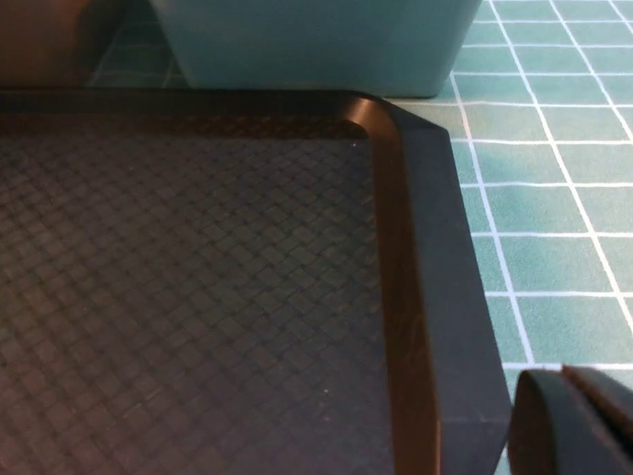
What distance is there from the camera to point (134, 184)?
33.3cm

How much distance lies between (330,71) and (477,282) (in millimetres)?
196

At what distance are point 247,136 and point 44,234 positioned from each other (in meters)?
0.122

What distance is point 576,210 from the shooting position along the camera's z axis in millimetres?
319

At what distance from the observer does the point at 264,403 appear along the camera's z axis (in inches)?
9.18

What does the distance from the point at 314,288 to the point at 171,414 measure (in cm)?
8.0

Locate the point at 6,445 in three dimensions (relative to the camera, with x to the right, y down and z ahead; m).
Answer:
(-0.109, 0.074, 0.224)

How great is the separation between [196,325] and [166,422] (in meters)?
0.045

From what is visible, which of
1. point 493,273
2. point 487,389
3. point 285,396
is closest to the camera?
point 487,389

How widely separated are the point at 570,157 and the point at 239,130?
0.188 metres

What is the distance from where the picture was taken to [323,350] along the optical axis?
25.0 cm

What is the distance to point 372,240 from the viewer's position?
0.297 m

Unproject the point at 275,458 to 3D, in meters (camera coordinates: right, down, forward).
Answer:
(-0.014, 0.077, 0.217)

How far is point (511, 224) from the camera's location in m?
0.313

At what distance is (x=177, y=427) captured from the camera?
0.746ft

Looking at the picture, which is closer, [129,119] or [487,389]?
[487,389]

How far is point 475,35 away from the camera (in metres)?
0.460

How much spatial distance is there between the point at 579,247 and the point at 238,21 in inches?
8.59

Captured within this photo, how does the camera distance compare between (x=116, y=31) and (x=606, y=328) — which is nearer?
(x=606, y=328)

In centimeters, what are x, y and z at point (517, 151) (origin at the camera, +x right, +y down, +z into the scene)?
(11.4, -4.9, 35.6)

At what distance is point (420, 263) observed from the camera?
239 millimetres

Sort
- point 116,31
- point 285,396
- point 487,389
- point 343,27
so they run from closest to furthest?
point 487,389
point 285,396
point 343,27
point 116,31

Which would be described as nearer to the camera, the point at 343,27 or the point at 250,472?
the point at 250,472
